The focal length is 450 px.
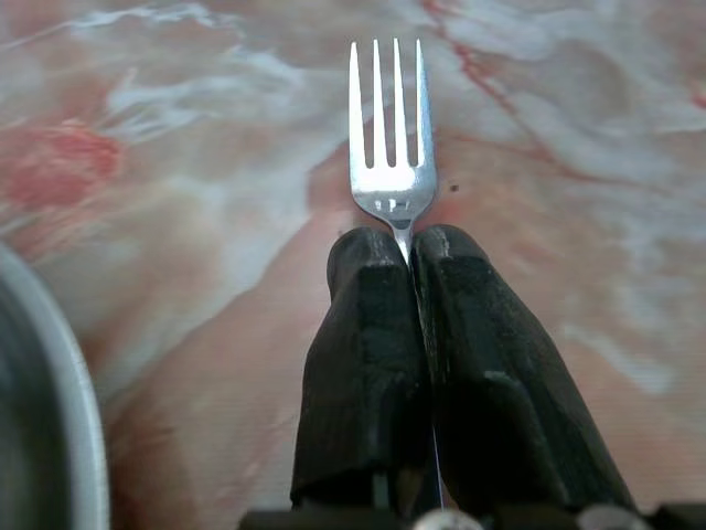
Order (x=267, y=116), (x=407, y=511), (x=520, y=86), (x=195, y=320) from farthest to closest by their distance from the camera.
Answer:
(x=520, y=86), (x=267, y=116), (x=195, y=320), (x=407, y=511)

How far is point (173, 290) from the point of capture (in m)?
0.124

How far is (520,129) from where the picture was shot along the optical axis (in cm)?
17.6

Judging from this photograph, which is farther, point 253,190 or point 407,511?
point 253,190

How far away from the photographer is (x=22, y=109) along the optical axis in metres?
0.168

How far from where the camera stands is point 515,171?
16.2 centimetres

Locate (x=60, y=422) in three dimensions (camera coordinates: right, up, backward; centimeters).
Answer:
(-5.5, -3.1, -8.3)

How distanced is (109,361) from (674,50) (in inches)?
10.95

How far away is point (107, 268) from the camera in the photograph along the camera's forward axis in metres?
0.126

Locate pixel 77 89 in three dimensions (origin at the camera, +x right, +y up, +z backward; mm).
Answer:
(-109, 67, -175)

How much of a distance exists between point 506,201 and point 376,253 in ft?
0.234

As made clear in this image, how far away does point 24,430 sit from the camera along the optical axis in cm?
9.4

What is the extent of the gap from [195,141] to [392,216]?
0.254ft

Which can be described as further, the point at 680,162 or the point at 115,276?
the point at 680,162

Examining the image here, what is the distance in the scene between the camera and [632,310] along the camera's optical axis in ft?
0.438

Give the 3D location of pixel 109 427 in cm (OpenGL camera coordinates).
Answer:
(-5.6, -3.9, -10.2)

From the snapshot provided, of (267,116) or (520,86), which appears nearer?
(267,116)

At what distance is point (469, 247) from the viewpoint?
0.310 feet

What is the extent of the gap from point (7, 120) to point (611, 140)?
0.232m

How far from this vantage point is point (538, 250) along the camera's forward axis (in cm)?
14.3

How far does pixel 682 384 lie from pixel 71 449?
148 millimetres

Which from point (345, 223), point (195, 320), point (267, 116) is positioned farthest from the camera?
point (267, 116)

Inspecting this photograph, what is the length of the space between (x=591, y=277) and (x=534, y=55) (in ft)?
0.404
